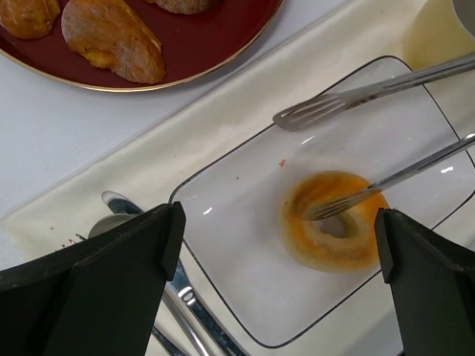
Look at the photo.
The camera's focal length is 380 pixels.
The cream cloth at <363, 31> is fixed in place; which horizontal direction should the round red plate at <202, 41> be shifted to reach it?
(1) left
(2) right
Answer: (2) right
width of the bread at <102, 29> less than 0.03 m?
(1) No
(2) Yes
Answer: (1) No
Relative to the bread, which way is the cream cloth at <363, 31> in the photo: right or left?
(1) right
(2) left
Answer: (1) right
